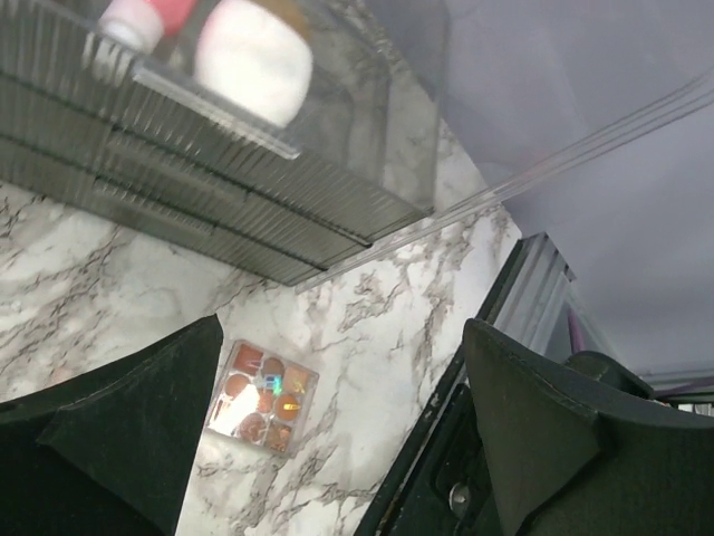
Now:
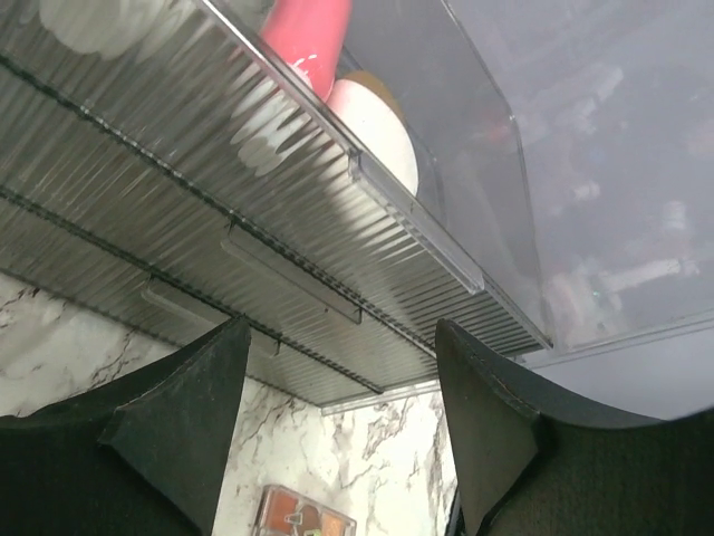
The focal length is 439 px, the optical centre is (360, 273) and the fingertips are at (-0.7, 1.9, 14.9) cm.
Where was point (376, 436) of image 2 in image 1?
[355, 314]
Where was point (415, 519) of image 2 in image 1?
[394, 384]
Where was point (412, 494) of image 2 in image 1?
[392, 364]
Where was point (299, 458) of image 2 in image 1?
[270, 324]
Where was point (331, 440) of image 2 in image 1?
[305, 314]
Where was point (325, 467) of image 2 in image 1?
[296, 333]
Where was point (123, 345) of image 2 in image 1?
[112, 235]
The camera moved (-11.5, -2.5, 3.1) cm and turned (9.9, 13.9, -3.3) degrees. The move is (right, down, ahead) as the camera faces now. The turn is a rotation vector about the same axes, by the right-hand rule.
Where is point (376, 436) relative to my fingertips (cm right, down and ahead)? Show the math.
In image 1: (355, 314)
Lens distortion: small
Corrected for the turn = (355, 314) rotated by (-9.9, -13.9, 3.3) degrees = (239, 392)
Disparity in x = 239 - 376 = -137 px
Pixels from centre = 239 - 360 = -121 px
Depth = (focal length * move right - pixels from centre * move ahead) / disparity = (439 * (-11.5) - (-121) * 3.1) / (-137) = (-5048.5 - (-375.1)) / (-137) = -4673.4 / (-137) = 34.1 cm
Right of the camera = (x - centre x) * depth / focal length = (376 - 360) * 34.1 / 439 = 1.2 cm
Down from the camera = (y - centre y) * depth / focal length = (436 - 273) * 34.1 / 439 = 12.7 cm
From the fingertips = (right, down, depth) - fingertips = (1.2, 12.7, 34.1) - (-0.7, 1.9, 14.9) = (1.9, 10.8, 19.2) cm
Between the fingers? no
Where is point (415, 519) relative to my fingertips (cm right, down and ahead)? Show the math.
In image 1: (394, 384)
Lens distortion: small
Corrected for the turn = (394, 384) rotated by (-9.9, -13.9, 3.3) degrees = (276, 470)
Disparity in x = 276 - 415 = -139 px
Pixels from centre = 276 - 360 = -84 px
Depth = (focal length * move right - pixels from centre * move ahead) / disparity = (439 * (-11.5) - (-84) * 3.1) / (-139) = (-5048.5 - (-260.4)) / (-139) = -4788.1 / (-139) = 34.4 cm
Right of the camera: about 4.4 cm
Down from the camera: about 19.5 cm
From the fingertips = (right, down, depth) - fingertips = (4.4, 19.5, 34.4) - (-0.7, 1.9, 14.9) = (5.1, 17.6, 19.5) cm
Between the fingers? no
